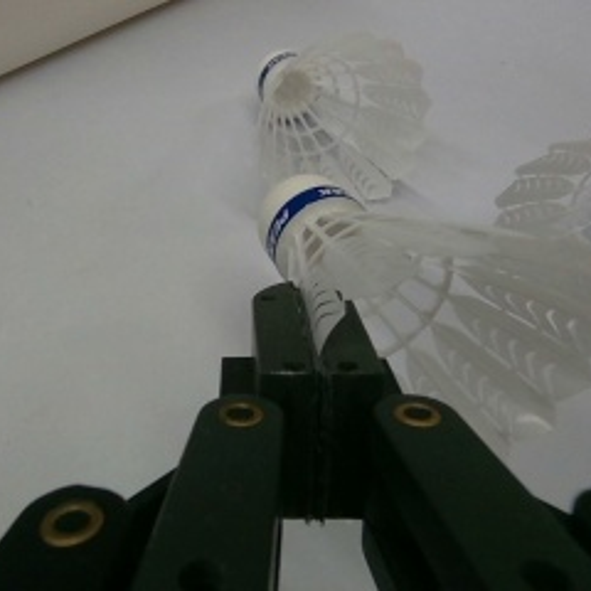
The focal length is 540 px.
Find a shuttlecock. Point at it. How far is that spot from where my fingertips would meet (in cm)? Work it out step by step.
Where the fingertips would meet: at (295, 326), depth ~ 11.2 cm
Shuttlecock: at (345, 104), depth ~ 21.2 cm
Forward = object depth - fingertip depth = 21.2 - 11.2 = 10.0 cm
Right of the fingertips ~ 2.8 cm
Down from the fingertips ~ -8.2 cm
Distance = sqrt(forward**2 + right**2 + down**2) = sqrt(10.0**2 + 2.8**2 + (-8.2)**2) = 13.2 cm
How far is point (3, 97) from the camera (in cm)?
25.9
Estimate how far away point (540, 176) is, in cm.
16.2
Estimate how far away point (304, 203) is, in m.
0.145
